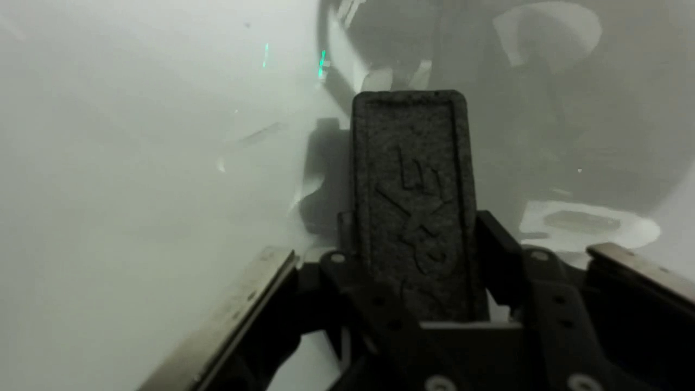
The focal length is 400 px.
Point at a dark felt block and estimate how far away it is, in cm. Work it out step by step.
Location: (411, 139)
Edge pixels: (357, 213), (475, 200)
Apparent size = sqrt((475 - 357)^2 + (213 - 200)^2) = 119 px
Physical size: about 4.7 cm
Distance = focal length * physical size / apparent size = 400 * 4.7 / 119 = 15.8 cm
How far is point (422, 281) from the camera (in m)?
0.149
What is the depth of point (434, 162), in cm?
16.3
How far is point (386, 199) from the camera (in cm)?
15.8
